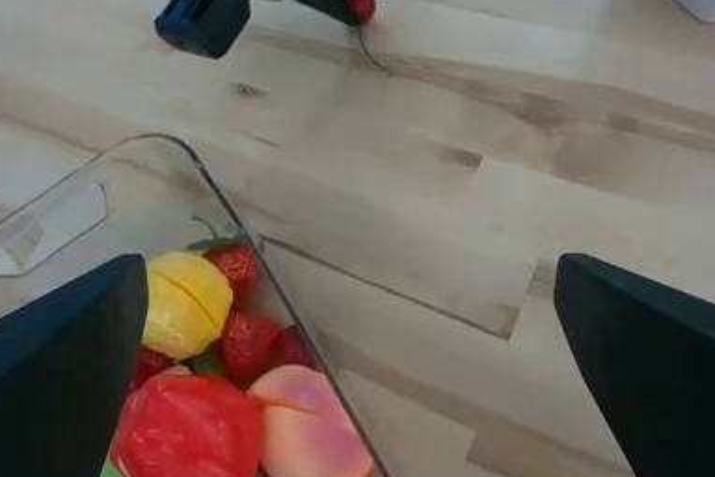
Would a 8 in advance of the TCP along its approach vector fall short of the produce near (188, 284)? no
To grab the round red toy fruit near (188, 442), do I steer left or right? left
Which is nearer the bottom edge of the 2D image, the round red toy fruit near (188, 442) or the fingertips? the round red toy fruit near (188, 442)
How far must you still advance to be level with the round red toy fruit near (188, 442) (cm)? 8.8
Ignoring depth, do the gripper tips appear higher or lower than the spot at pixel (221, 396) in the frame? higher
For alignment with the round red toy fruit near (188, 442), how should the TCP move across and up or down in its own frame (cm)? 5.9 left and 12.5 down
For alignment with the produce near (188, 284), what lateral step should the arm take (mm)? 68 left
